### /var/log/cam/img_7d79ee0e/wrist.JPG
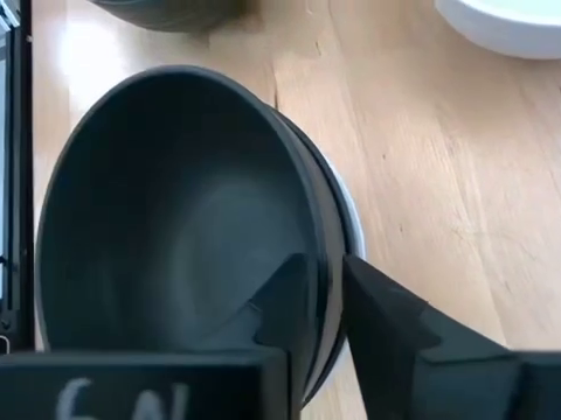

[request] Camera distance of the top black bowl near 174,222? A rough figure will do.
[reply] ~0.17 meters.
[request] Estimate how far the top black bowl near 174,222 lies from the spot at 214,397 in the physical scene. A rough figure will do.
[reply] ~0.14 meters.
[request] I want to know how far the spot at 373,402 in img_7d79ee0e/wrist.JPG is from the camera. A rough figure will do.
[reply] ~0.08 meters.
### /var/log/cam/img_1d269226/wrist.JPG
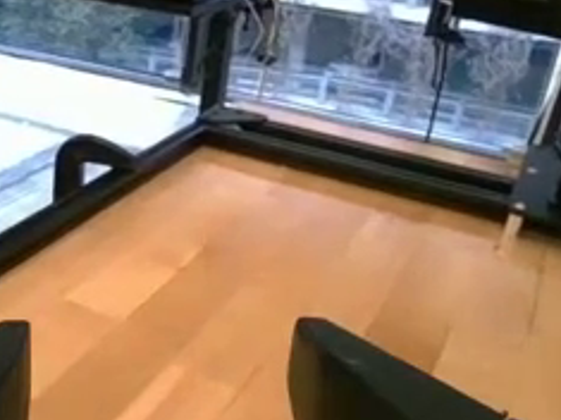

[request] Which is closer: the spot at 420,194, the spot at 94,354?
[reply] The spot at 94,354.
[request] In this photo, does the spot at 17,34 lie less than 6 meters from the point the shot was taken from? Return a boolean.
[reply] True
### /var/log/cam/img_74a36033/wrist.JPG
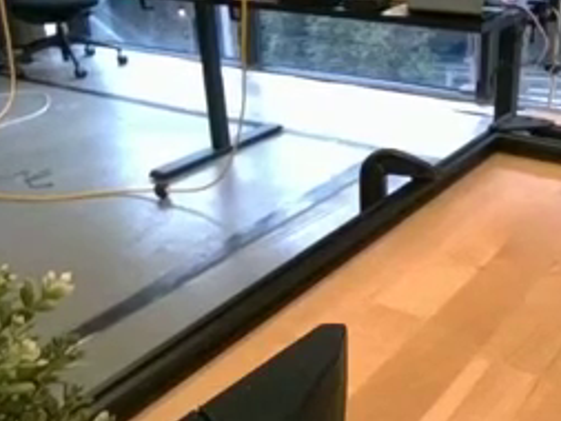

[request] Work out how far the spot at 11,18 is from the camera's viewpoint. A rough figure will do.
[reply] ~3.92 meters.
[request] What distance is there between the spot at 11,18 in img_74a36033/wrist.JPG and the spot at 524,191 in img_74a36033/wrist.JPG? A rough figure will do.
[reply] ~3.71 meters.
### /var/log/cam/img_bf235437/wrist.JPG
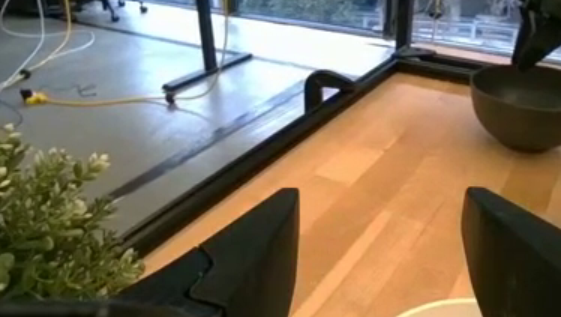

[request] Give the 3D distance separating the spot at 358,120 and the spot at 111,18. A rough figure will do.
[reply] ~3.72 meters.
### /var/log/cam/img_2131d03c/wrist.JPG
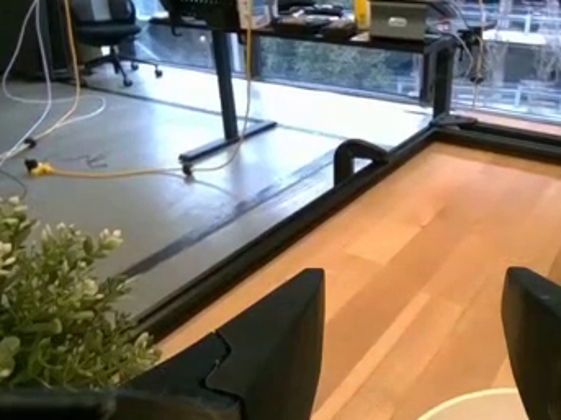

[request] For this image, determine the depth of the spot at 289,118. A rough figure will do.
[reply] ~3.42 meters.
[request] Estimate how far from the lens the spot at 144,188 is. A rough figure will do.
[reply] ~2.59 meters.
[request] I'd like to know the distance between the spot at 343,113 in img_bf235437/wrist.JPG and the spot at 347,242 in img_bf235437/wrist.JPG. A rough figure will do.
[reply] ~0.27 meters.
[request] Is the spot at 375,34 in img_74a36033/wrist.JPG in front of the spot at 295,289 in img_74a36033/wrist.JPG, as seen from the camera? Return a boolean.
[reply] False
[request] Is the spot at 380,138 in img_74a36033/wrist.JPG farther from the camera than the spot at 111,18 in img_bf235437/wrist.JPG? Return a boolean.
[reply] False
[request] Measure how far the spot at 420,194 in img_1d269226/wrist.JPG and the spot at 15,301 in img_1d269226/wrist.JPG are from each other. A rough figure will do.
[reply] ~0.43 meters.
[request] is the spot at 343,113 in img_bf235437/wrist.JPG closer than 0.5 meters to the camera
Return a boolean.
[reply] False
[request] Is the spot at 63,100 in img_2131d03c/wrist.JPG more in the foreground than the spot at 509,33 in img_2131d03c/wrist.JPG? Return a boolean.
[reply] False
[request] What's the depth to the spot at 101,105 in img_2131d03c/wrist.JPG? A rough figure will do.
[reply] ~3.76 meters.
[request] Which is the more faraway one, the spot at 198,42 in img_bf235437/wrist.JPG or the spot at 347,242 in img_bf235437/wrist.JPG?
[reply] The spot at 198,42 in img_bf235437/wrist.JPG.
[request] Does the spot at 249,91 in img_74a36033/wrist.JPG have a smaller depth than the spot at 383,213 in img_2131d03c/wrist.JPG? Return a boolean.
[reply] False
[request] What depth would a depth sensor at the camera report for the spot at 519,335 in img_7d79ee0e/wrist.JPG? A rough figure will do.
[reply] ~0.18 meters.
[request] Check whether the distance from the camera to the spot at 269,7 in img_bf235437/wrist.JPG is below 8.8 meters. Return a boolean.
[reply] True
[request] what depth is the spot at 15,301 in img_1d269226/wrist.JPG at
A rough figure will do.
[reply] ~0.50 meters.
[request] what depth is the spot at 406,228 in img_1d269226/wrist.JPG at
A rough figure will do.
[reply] ~0.72 meters.
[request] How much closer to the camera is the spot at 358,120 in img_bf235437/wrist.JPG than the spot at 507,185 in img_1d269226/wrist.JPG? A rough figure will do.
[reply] 0.16 meters.
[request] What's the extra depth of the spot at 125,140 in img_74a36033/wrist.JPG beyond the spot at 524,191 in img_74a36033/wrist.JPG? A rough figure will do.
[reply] ~2.61 meters.
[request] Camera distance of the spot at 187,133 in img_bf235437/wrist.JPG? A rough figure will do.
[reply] ~2.38 meters.
